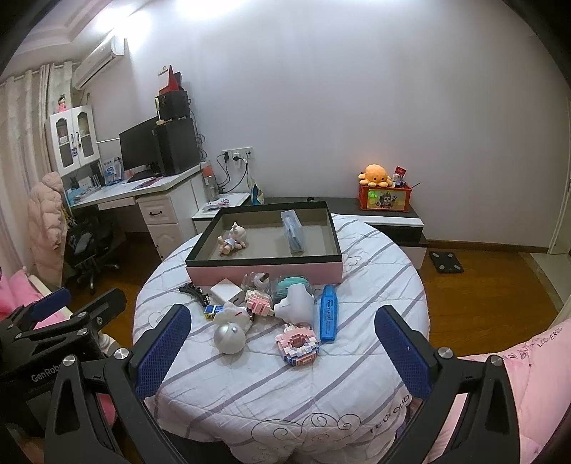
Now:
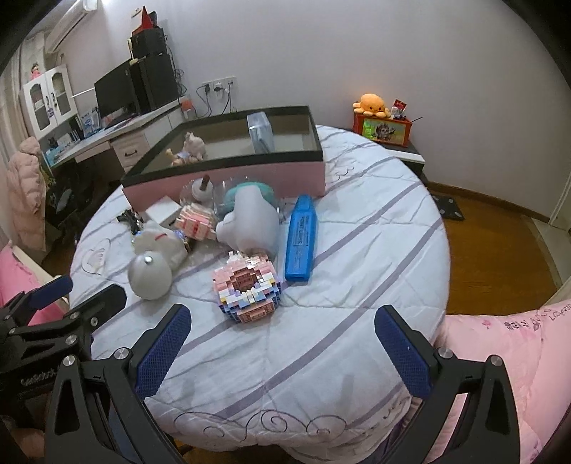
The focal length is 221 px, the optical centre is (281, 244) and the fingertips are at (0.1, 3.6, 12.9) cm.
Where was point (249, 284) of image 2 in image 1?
[299, 343]
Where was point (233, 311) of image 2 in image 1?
[293, 359]
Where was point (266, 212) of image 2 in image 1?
[308, 299]
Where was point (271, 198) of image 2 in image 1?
[308, 288]
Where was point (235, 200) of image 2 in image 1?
[287, 292]
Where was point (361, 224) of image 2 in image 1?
[365, 303]
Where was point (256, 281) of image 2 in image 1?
[305, 342]
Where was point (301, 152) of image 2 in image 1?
[326, 256]
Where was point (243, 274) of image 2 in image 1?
[296, 338]
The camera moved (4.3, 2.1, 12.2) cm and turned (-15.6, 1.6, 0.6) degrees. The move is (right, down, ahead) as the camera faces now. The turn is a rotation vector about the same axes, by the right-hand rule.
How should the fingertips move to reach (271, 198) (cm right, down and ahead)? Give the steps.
Match in image 1: (308, 288)
Lens distortion: too large to triangulate
Depth ≈ 21.5 cm
Right of the camera = (x - centre x) × depth / focal length = (271 - 281) × 21.5 / 221 = -1.0 cm
Down from the camera = (y - centre y) × depth / focal length = (198 - 244) × 21.5 / 221 = -4.5 cm
Offset = (right, down, depth) - fingertips = (-1.0, -4.5, 21.5) - (0.1, 3.6, 12.9) = (-1.1, -8.1, 8.6) cm
Would the fingertips close on that exact spot? no
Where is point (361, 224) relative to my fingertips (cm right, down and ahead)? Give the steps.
Match in image 1: (365, 303)
Lens distortion: too large to triangulate
Depth ≈ 21.8 cm
Right of the camera ≈ 8.3 cm
Down from the camera ≈ -2.1 cm
Offset = (right, down, depth) - fingertips = (8.3, -2.1, 21.8) - (0.1, 3.6, 12.9) = (8.2, -5.7, 8.9) cm
Would the fingertips close on that exact spot? no
